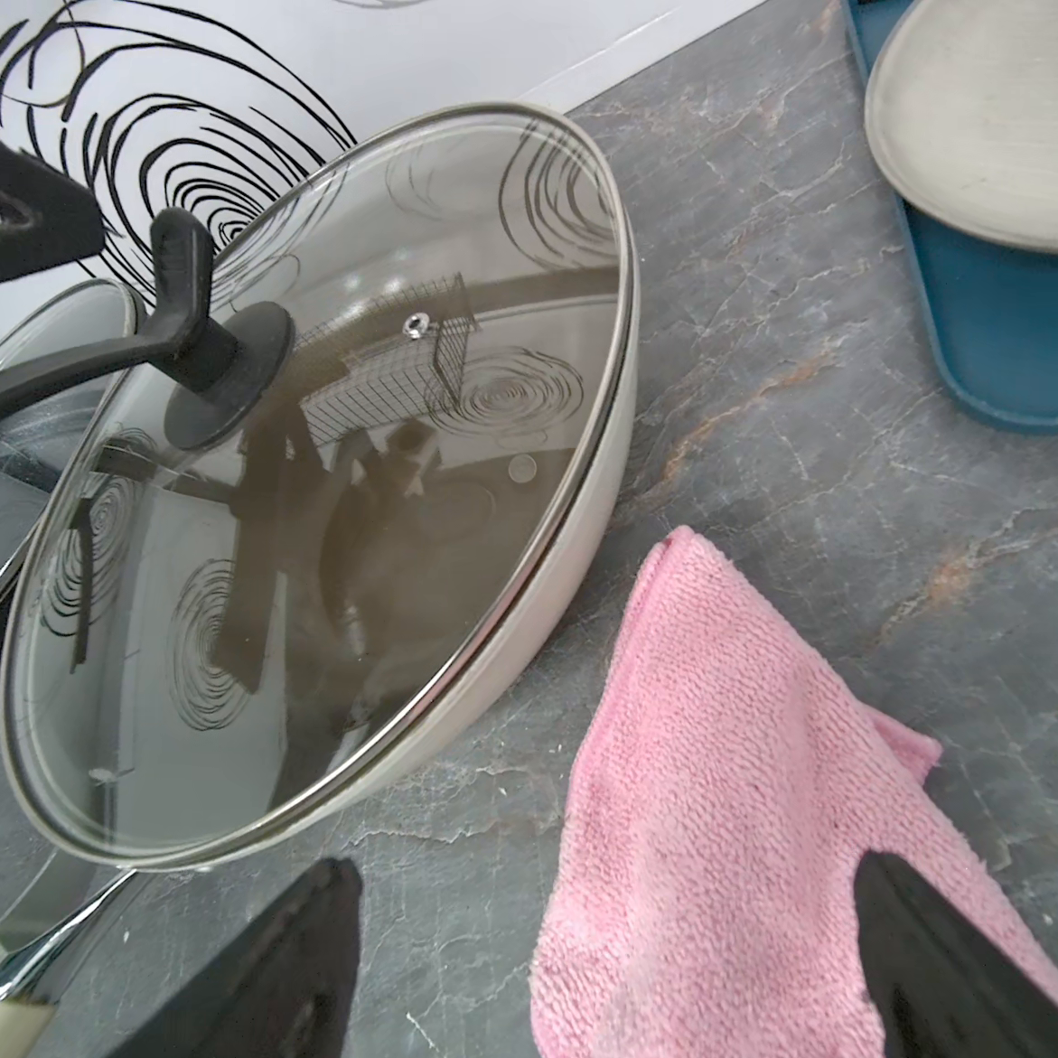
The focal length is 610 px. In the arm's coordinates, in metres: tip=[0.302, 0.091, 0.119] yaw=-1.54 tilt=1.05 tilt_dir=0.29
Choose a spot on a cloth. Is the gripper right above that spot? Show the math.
Cloth: pixel (743, 777)
Going straight down, the gripper lands at: (737, 901)
Error right in the image ≈ 0.005 m
Error up in the image ≈ 0.029 m
Image right, in the arm's axes = (cos(yaw), sin(yaw)) = (cos(-1.54), sin(-1.54)) = (0.031, -1.000)
Image up, in the arm's axes = (-sin(yaw), cos(yaw)) = (1.000, 0.031)
Move = error right * image right + error up * image up = 0.005 * (0.031, -1.000) + 0.029 * (1.000, 0.031) = (0.029, -0.004) m
New position = tip + move = (0.302, 0.091) + (0.029, -0.004) = (0.331, 0.087) m
Length of the move = sqrt(0.029^2 + (-0.004)^2) = 0.029 m
Lined up (within 0.02 m)? 0.029 >= 0.02, so no
